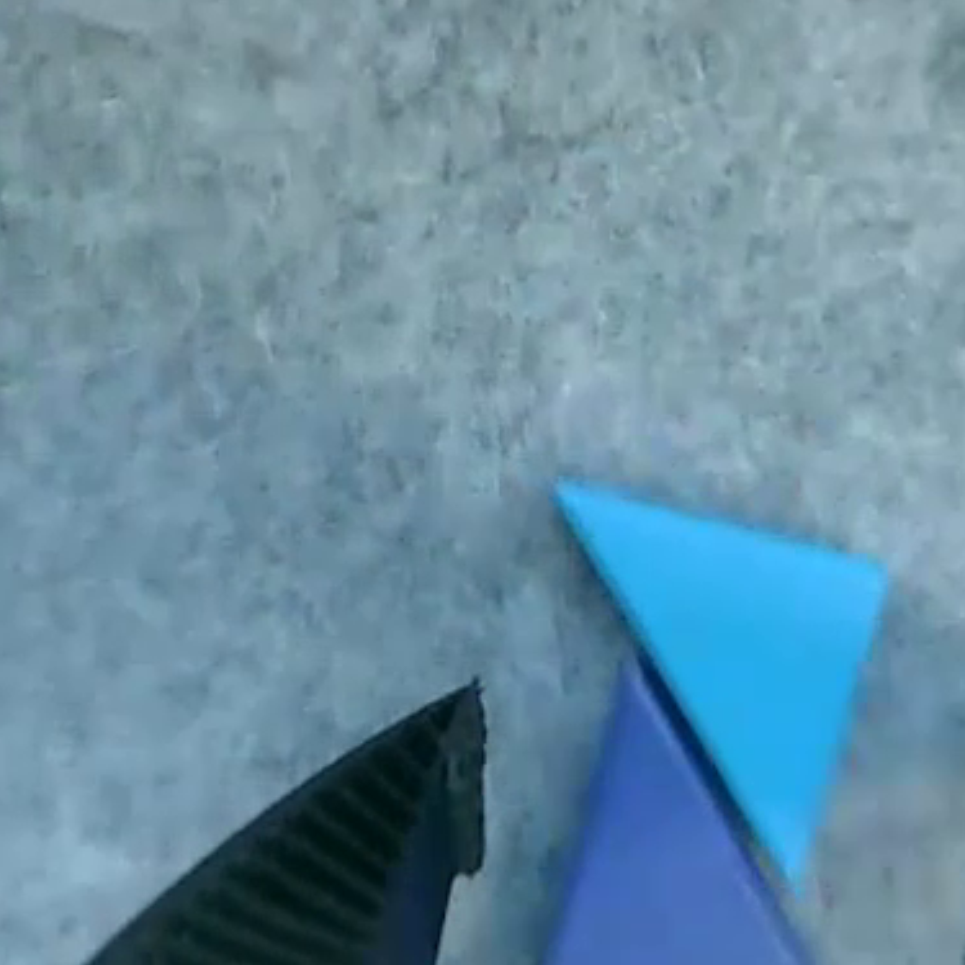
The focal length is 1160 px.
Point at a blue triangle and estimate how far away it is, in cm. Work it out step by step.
Location: (757, 621)
Endpoints: (669, 687), (872, 564)
Size in pixels = sqrt((872 - 669)**2 + (687 - 564)**2) = 237 px
Real size ~ 2.2 cm
Distance from the camera = focal length * real size / size in pixels = 1160 * 2.2 / 237 = 10.8 cm
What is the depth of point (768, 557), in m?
0.107
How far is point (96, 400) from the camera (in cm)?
11.9
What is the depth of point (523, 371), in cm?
11.5
